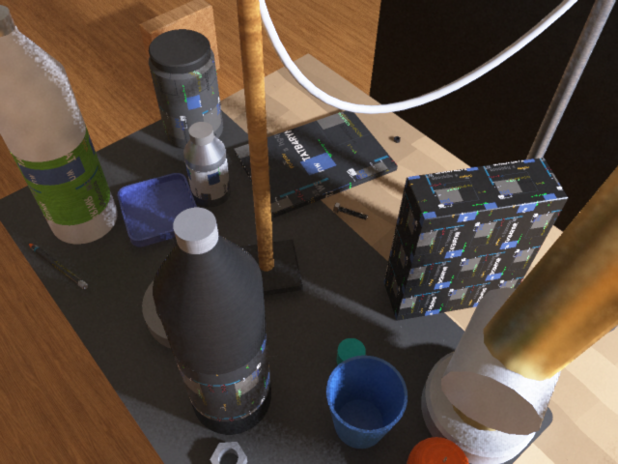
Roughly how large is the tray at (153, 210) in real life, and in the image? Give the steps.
True span ~ 9.7 cm
Edge pixels: (123, 219), (193, 199)
Span in the image = sqrt((193 - 123)**2 + (219 - 199)**2) = 73 px
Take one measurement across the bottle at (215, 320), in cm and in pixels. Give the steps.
True span ~ 8.5 cm
Edge pixels: (162, 325), (265, 317)
Span in the image = sqrt((265 - 162)**2 + (325 - 317)**2) = 103 px
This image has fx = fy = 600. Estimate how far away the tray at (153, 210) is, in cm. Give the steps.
Distance = focal length * true span / span in the image = 600 * 9.7 / 73 = 79.7 cm
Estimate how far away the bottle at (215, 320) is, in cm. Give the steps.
Distance = focal length * true span / span in the image = 600 * 8.5 / 103 = 49.5 cm
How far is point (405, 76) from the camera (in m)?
1.18
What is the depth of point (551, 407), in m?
0.67
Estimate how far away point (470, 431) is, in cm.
61.5
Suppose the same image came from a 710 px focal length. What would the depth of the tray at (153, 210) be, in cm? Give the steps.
Distance = focal length * true span / span in the image = 710 * 9.7 / 73 = 94.3 cm
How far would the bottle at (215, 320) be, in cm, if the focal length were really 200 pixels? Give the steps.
Distance = focal length * true span / span in the image = 200 * 8.5 / 103 = 16.5 cm
